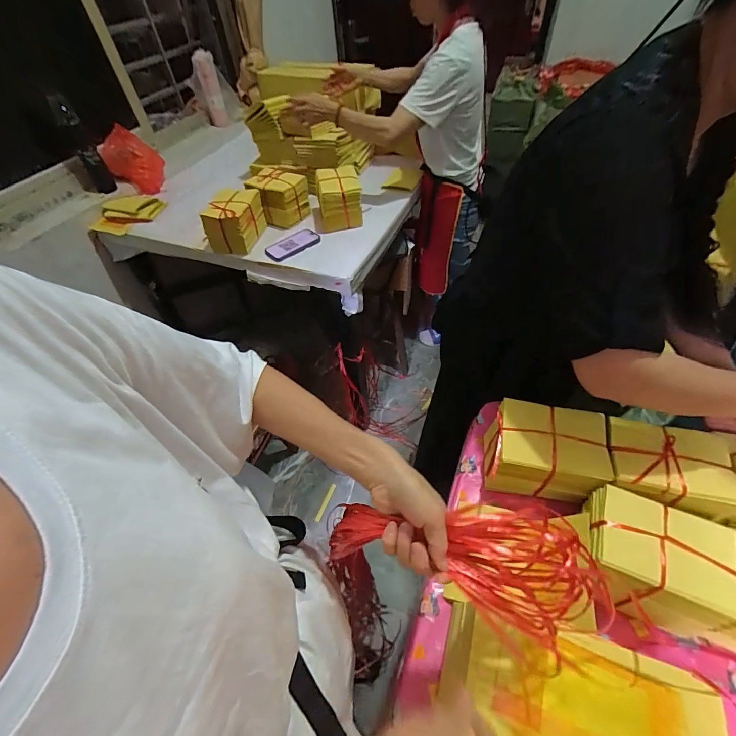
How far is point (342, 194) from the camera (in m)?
1.091
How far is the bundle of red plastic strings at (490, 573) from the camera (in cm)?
37.6
